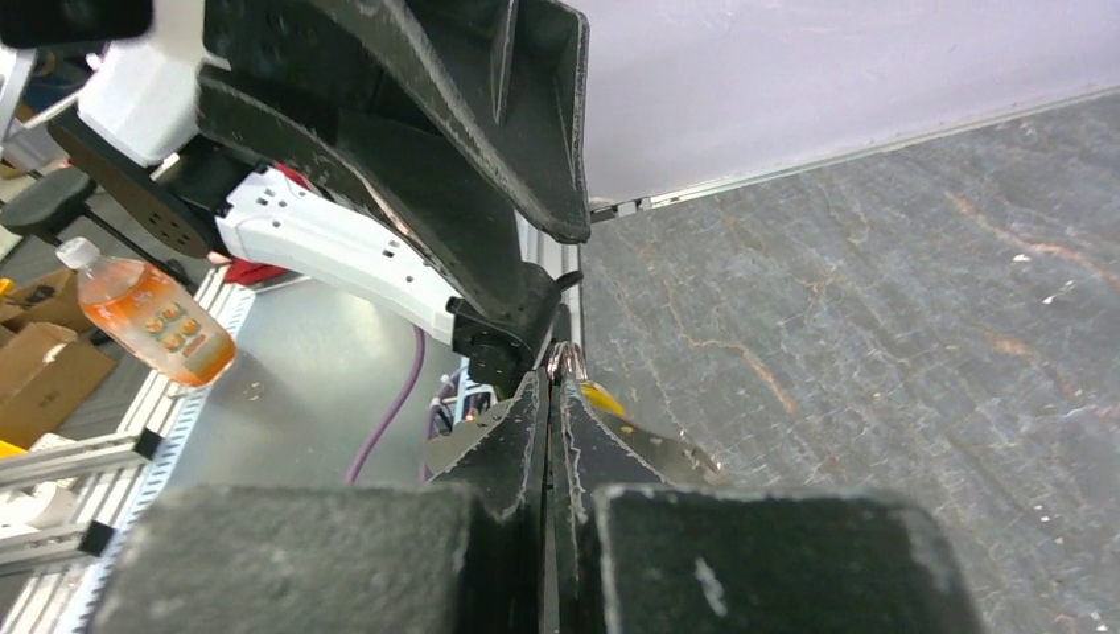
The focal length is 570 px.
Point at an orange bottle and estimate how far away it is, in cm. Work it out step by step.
Position in the image: (151, 316)
Endpoints: (117, 341), (169, 276)
Size in pixels = sqrt((169 - 117)**2 + (341 - 276)**2) = 83 px
Physical size ~ 8.6 cm
Distance = focal length * physical size / size in pixels = 570 * 8.6 / 83 = 59.1 cm
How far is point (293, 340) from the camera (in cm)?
69.8
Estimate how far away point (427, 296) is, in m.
0.420
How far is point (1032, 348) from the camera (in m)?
0.423
